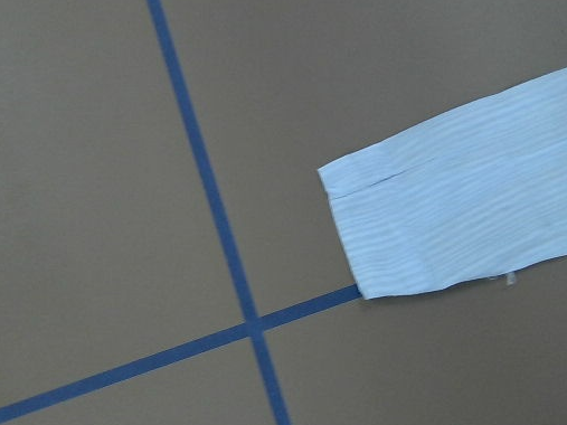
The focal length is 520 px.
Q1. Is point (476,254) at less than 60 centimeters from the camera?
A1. yep

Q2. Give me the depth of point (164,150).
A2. 36.6 centimeters

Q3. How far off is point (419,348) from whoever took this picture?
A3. 35.4 centimeters

